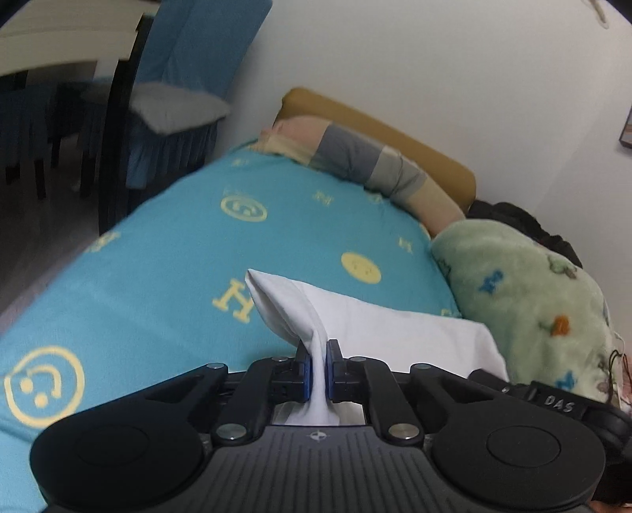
Q: How far does the bed near x=158, y=276 sit from the surface at x=457, y=80? Tell me briefly.
A: About 47.7 inches apart.
Q: Please tell me the depth of the bed near x=158, y=276 as seen from the camera. Tell me briefly.
A: 10.5 inches or so.
Q: Quick one: depth of the surface at x=219, y=250? Tell me briefly.
A: I'd say 13.3 inches.
Q: what depth is the surface at x=514, y=191 at
Tell me briefly.
A: Close to 41.5 inches.
Q: Tell me if the surface at x=357, y=291 is beyond 33 inches from the camera. (yes/no)
A: no
Q: is the surface at x=143, y=231 nearer to camera compared to the surface at x=451, y=121
(yes/no)
A: yes
